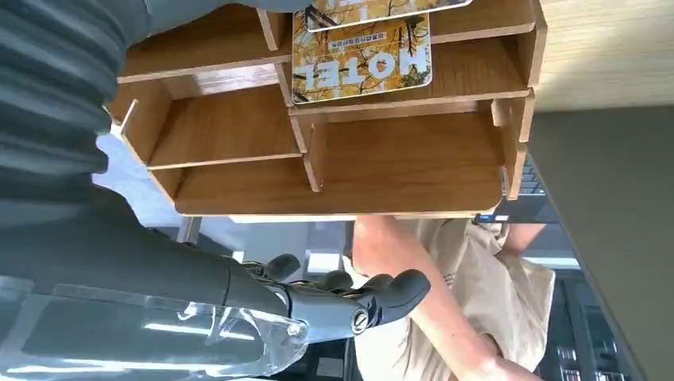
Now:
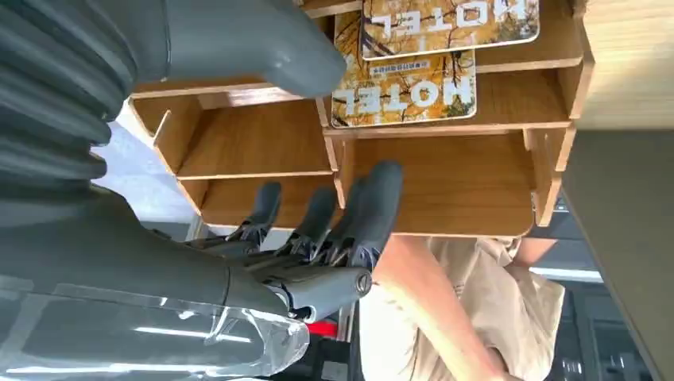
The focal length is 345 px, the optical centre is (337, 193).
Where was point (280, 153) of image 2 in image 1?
[249, 139]
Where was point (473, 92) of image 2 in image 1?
[428, 61]
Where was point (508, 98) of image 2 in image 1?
[469, 70]
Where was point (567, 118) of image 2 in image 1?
[526, 87]
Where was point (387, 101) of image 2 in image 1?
[345, 75]
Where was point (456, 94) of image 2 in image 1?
[412, 64]
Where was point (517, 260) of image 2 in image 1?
[506, 248]
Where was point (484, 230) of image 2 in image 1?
[456, 206]
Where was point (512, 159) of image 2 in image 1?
[481, 136]
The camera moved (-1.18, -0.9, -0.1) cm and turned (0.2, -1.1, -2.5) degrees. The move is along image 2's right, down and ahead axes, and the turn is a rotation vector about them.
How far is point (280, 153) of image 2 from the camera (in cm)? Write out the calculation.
In image 1: (249, 139)
Lens distortion: small
Without the rotation = (249, 139) rotated by (-0.2, 1.1, 2.5) degrees = (258, 137)
Disparity in x = 258 − 280 = -22 px
Pixels from centre = 258 − 337 = -79 px
Depth = (focal length × move right − pixels from centre × move ahead) / disparity = (345 × (-1.18) − (-79) × (-0.1)) / (-22) = (-407.1 − 7.9) / (-22) = -415 / (-22) = 18.9 cm
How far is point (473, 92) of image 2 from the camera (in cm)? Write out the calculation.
In image 1: (428, 61)
Lens distortion: small
Without the rotation = (428, 61) rotated by (-0.2, 1.1, 2.5) degrees = (441, 66)
Disparity in x = 441 − 473 = -32 px
Pixels from centre = 441 − 337 = 104 px
Depth = (focal length × move right − pixels from centre × move ahead) / disparity = (345 × (-1.18) − 104 × (-0.1)) / (-32) = (-407.1 − (-10.4)) / (-32) = -396.7 / (-32) = 12.4 cm
